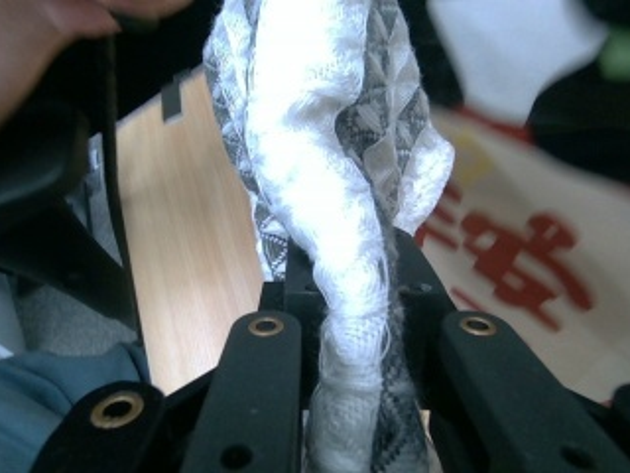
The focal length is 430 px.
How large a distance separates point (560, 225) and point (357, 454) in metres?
0.23

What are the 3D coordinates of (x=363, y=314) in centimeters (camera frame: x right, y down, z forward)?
(0.8, 1.3, 7.2)

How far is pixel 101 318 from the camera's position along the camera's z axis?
3.823ft

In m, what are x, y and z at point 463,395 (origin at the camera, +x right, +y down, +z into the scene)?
(0.022, 0.023, 0.063)

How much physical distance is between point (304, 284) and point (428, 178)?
49 mm

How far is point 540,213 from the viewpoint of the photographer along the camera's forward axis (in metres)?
0.25

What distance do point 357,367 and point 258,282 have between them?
9.24 inches

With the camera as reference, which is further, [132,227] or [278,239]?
[132,227]

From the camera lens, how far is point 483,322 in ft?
0.24

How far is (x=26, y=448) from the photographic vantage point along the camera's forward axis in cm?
27.3

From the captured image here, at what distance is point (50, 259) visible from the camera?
368 mm

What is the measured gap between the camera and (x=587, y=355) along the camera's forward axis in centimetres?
21.7

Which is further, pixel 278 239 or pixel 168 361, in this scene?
pixel 168 361

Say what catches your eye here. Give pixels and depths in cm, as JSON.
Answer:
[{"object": "bunched fabric", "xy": [339, 198], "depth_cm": 7.7}]

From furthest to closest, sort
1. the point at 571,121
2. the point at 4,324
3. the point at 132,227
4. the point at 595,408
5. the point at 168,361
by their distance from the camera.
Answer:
the point at 4,324 > the point at 132,227 > the point at 168,361 > the point at 571,121 > the point at 595,408

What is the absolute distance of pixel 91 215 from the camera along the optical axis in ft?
4.36

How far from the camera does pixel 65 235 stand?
0.37 meters

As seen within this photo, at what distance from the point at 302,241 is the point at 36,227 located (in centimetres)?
33.4
